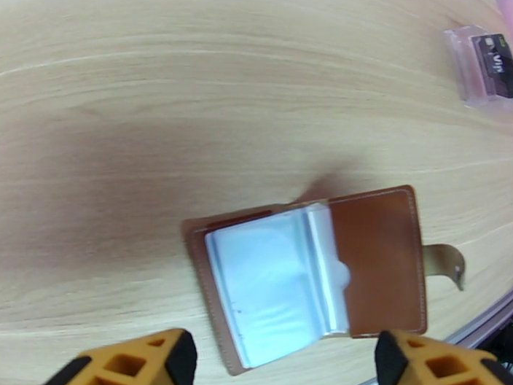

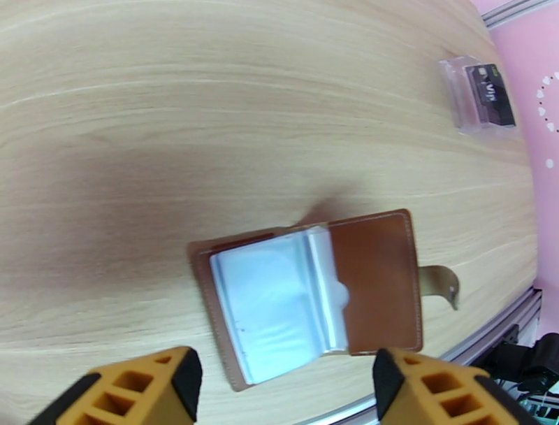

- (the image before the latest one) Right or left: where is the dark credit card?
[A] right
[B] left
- A
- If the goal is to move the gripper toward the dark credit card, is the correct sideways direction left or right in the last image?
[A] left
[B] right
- B
